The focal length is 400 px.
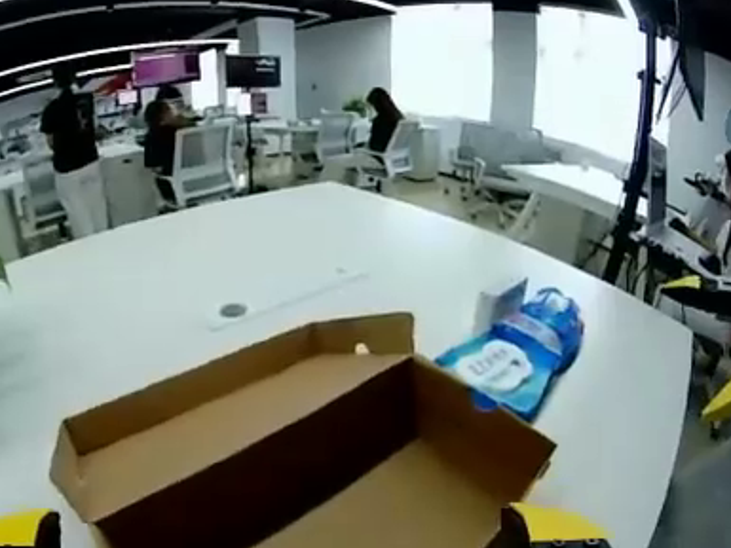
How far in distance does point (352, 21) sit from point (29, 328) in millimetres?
6935

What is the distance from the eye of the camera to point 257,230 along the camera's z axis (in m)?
0.873

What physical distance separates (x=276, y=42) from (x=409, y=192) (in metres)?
4.033

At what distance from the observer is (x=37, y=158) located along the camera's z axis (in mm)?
2003

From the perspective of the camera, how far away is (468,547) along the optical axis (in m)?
0.260

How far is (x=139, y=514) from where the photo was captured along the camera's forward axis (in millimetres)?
182

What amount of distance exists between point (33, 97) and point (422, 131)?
580.2 centimetres

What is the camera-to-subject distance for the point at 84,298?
0.561 m

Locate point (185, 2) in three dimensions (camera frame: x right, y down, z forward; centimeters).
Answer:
(-220.1, -396.1, 428.4)

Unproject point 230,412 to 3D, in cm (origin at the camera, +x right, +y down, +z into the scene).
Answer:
(-11.4, 11.8, 31.5)

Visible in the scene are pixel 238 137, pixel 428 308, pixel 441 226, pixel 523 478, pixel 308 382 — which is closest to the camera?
pixel 523 478

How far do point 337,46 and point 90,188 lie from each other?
5391 millimetres

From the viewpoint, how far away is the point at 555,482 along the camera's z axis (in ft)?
1.068

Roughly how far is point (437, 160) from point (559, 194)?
3.320 meters

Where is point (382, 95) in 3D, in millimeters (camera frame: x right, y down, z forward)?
(213, -1604, 3372)

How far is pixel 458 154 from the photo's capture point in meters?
4.692

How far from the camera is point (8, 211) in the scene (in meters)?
2.017

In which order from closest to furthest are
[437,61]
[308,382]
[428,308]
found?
1. [308,382]
2. [428,308]
3. [437,61]

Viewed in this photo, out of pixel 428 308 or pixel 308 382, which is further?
pixel 428 308

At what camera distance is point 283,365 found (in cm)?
43.1

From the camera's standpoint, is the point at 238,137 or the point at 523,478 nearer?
the point at 523,478

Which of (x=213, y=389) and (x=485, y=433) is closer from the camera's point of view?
(x=485, y=433)

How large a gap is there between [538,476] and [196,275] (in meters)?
0.606
